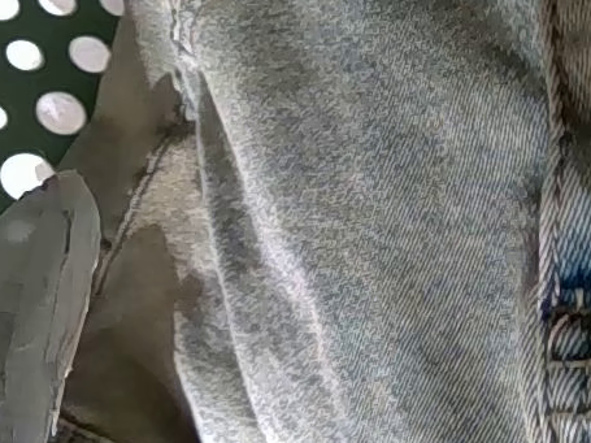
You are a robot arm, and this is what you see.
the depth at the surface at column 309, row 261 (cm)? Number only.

17.8

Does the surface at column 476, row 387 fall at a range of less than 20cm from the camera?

Yes.

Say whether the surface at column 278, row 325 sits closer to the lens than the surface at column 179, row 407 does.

Yes.

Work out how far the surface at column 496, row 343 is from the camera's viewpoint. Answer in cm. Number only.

14.1

